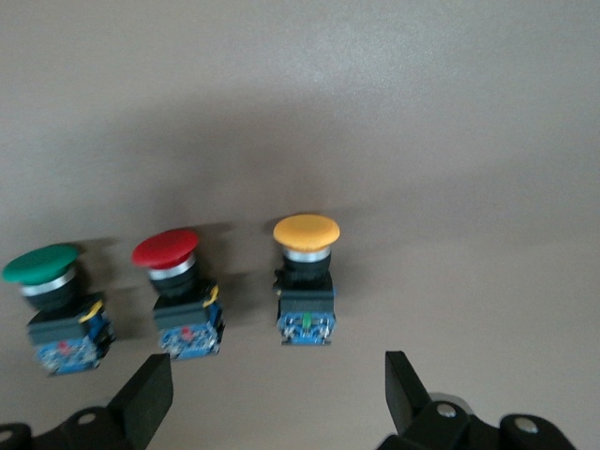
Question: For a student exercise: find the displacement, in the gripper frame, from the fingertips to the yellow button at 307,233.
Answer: Approximately 1.4 centimetres right, 5.0 centimetres up and 5.3 centimetres forward.

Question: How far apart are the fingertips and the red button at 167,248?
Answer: 9.6 centimetres, roughly.

